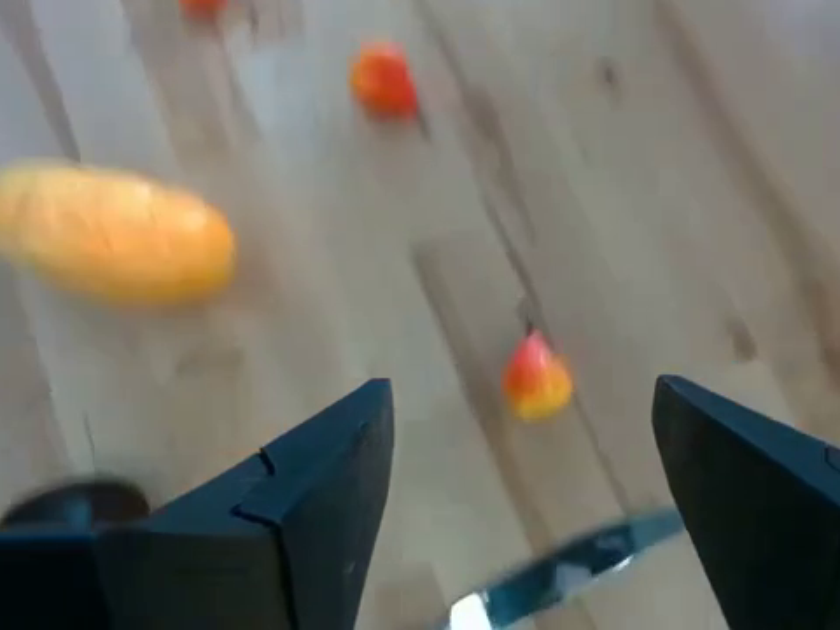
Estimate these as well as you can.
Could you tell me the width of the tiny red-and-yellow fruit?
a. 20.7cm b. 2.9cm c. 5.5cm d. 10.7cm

b

